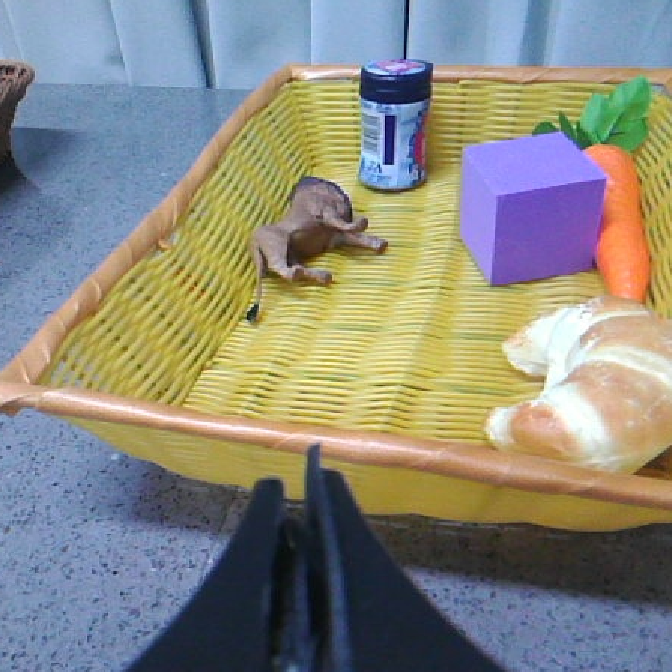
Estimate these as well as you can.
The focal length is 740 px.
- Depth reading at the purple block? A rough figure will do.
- around 39 centimeters
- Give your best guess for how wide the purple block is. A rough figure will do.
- around 8 centimeters
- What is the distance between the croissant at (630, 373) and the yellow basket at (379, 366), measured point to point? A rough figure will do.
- around 12 centimeters
